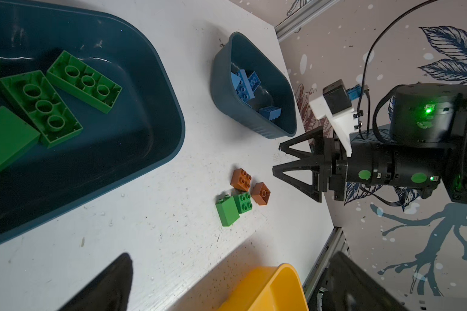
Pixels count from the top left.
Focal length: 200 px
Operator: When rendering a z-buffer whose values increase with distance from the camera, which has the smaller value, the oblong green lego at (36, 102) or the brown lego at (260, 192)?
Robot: The oblong green lego.
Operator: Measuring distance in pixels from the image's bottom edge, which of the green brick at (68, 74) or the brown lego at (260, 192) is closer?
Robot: The brown lego.
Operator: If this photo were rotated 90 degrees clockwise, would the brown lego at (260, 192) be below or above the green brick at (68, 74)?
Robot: Below.
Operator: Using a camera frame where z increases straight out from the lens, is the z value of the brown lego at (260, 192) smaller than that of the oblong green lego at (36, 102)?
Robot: No.
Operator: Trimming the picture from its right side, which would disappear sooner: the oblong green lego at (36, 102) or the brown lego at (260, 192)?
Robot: The brown lego.
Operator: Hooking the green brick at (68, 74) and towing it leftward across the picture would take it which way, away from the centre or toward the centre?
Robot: Away from the centre.
